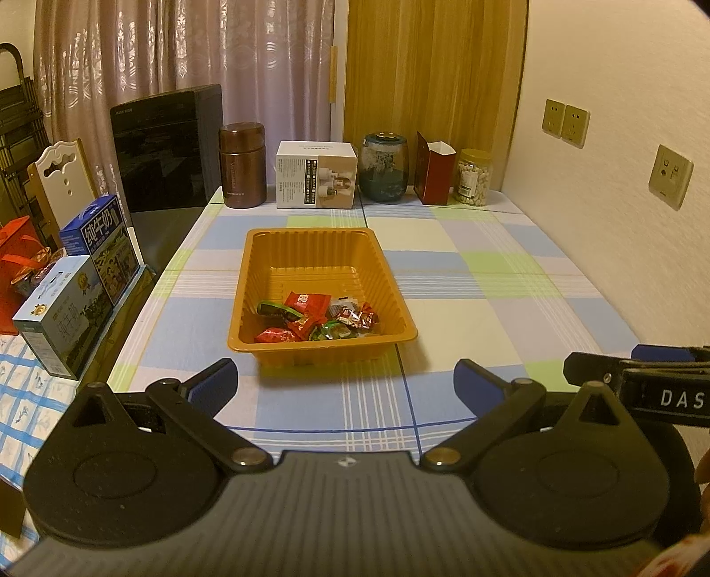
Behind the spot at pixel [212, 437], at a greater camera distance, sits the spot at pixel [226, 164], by 647mm.
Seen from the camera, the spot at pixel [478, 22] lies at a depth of 642mm.
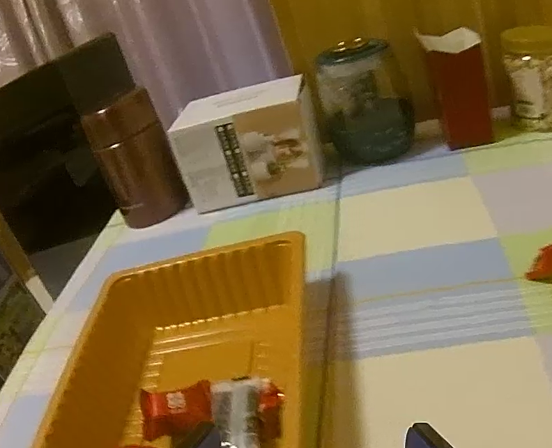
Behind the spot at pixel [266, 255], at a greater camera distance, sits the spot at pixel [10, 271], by 548mm.
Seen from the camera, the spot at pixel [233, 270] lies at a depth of 513mm.
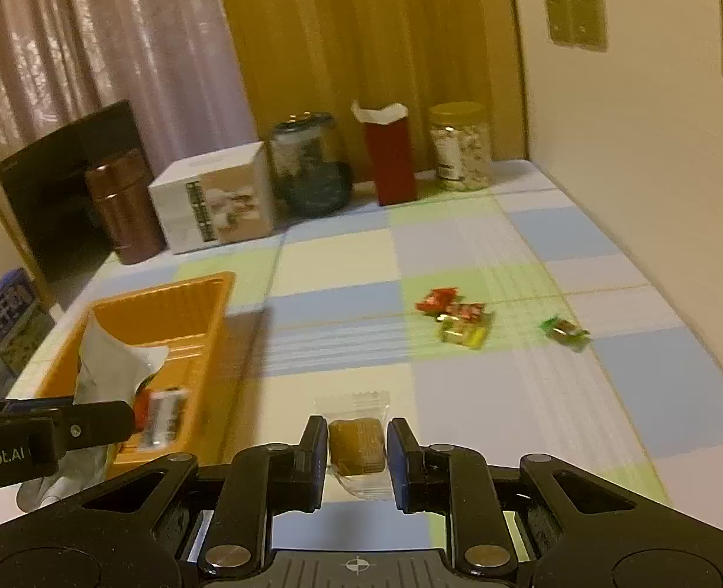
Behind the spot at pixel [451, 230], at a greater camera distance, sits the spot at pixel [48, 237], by 326mm.
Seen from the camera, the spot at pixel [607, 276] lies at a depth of 466mm.
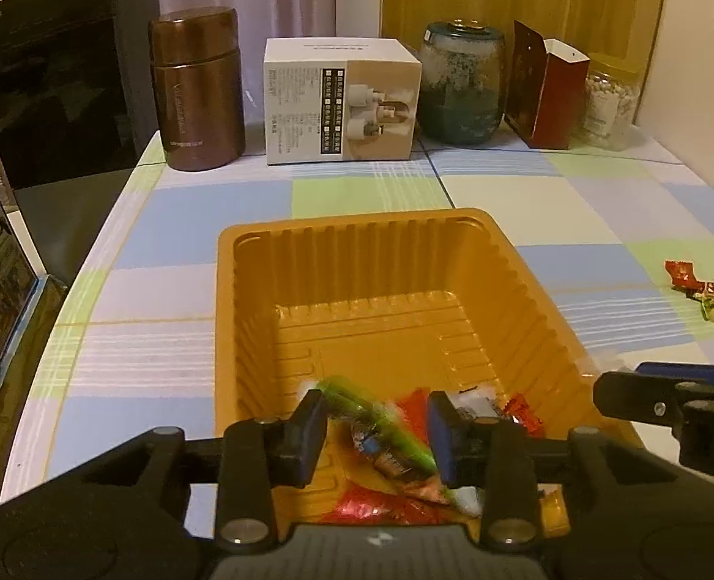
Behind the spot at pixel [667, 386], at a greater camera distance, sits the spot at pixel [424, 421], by 127mm.
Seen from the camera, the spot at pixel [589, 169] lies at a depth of 566mm.
